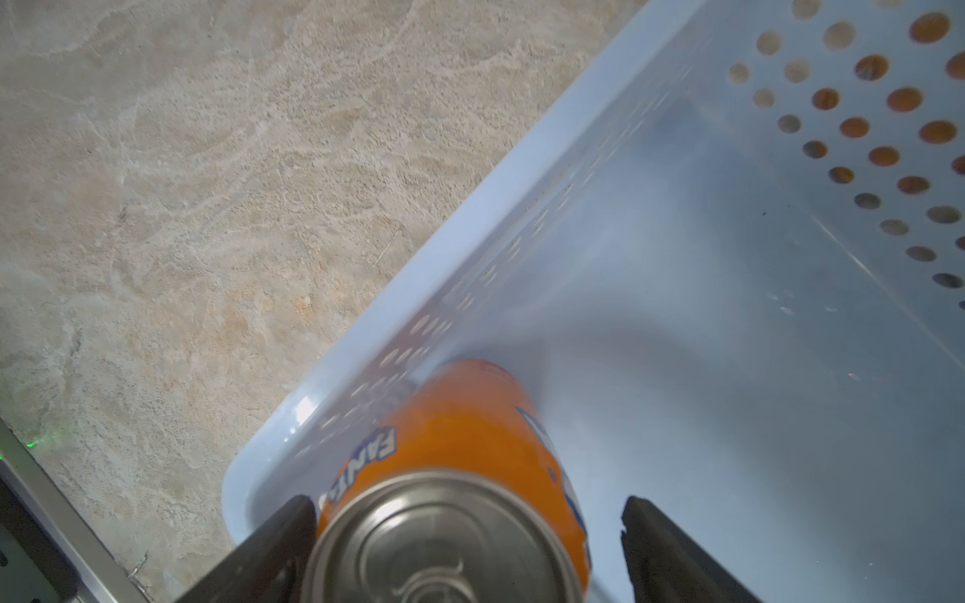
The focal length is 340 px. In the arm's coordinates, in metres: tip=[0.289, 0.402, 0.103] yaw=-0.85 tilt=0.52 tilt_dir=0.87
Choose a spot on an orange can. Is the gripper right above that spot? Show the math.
Orange can: pixel (450, 509)
Spot straight below the gripper: (469, 512)
Error right in the picture ≈ -0.001 m
Error up in the picture ≈ 0.016 m
Picture right, in the arm's axes = (cos(yaw), sin(yaw)) = (cos(-0.85), sin(-0.85)) = (0.660, -0.751)
Picture up, in the arm's axes = (-sin(yaw), cos(yaw)) = (0.751, 0.660)
Move = error right · picture right + error up · picture up = -0.001 · (0.660, -0.751) + 0.016 · (0.751, 0.660) = (0.011, 0.011) m
Goal = tip + move = (0.289, 0.402) + (0.011, 0.011) = (0.300, 0.413) m
Distance to move = √(0.011² + 0.011²) = 0.016 m
Lined up (within 0.02 m)? 0.016 < 0.02, so yes
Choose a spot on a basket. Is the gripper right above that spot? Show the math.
Basket: pixel (701, 260)
Spot straight below the gripper: (469, 512)
Error right in the picture ≈ 0.108 m
Error up in the picture ≈ 0.082 m
Picture right, in the arm's axes = (cos(yaw), sin(yaw)) = (cos(-0.85), sin(-0.85)) = (0.660, -0.751)
Picture up, in the arm's axes = (-sin(yaw), cos(yaw)) = (0.751, 0.660)
Move = error right · picture right + error up · picture up = 0.108 · (0.660, -0.751) + 0.082 · (0.751, 0.660) = (0.133, -0.027) m
Goal = tip + move = (0.289, 0.402) + (0.133, -0.027) = (0.422, 0.375) m
Distance to move = √(0.133² + (-0.027)²) = 0.136 m
Lined up (within 0.02 m)? 0.136 ≥ 0.02, so no
